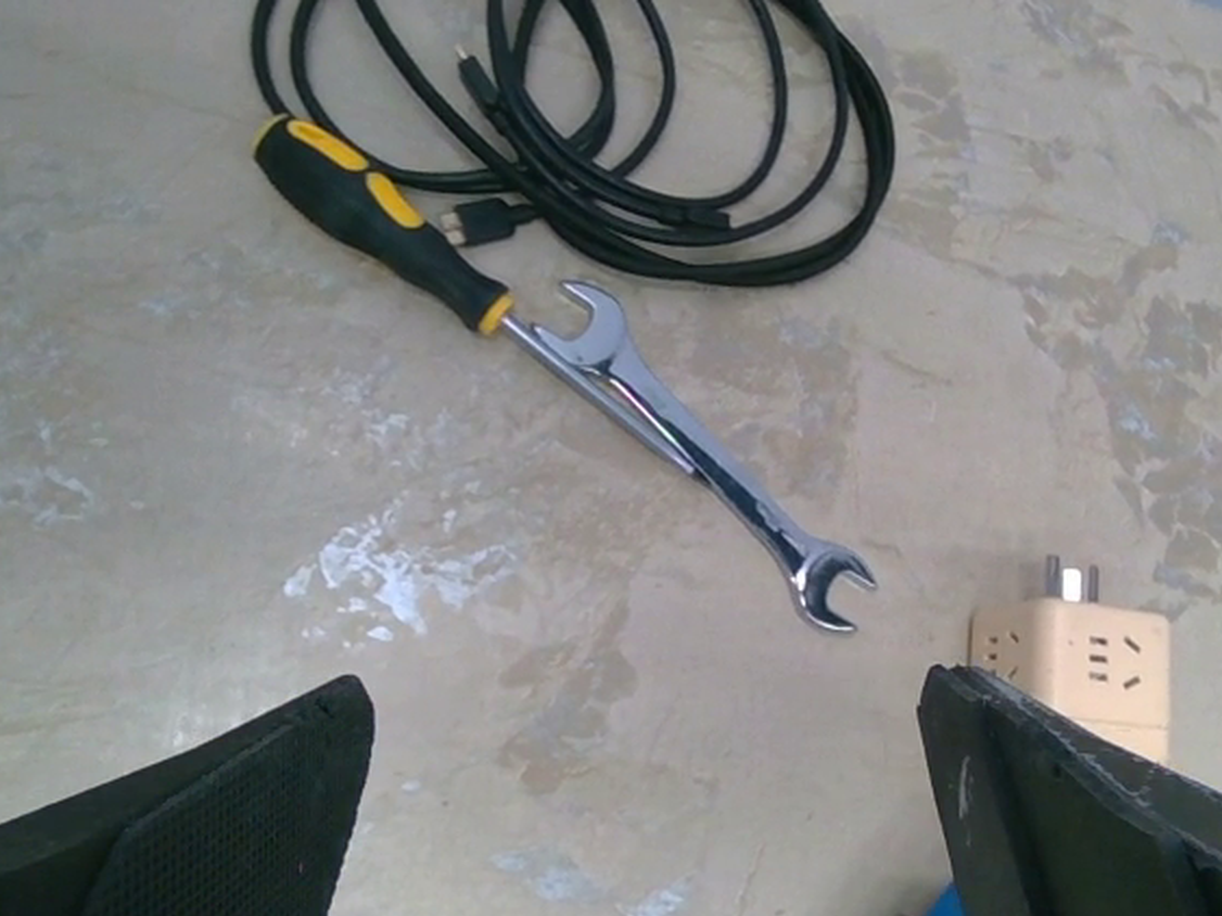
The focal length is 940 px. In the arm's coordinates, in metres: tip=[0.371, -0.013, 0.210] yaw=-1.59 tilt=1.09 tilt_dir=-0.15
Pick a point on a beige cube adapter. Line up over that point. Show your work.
Beige cube adapter: at (1077, 650)
Going straight down, the gripper lands at: (545, 719)
Offset right in the image ≈ 0.180 m
Offset up in the image ≈ 0.025 m
Image right, in the arm's axes = (cos(yaw), sin(yaw)) = (cos(-1.59), sin(-1.59)) = (-0.019, -1.000)
Image up, in the arm's axes = (-sin(yaw), cos(yaw)) = (1.000, -0.019)
Move = offset right * image right + offset up * image up = 0.180 * (-0.019, -1.000) + 0.025 * (1.000, -0.019) = (0.022, -0.180) m
Target = tip + move = (0.371, -0.013) + (0.022, -0.180) = (0.393, -0.193) m
Distance to move = sqrt(0.022^2 + (-0.180)^2) = 0.181 m
Lined up to begin with (within 0.02 m)? 0.181 >= 0.02, so no
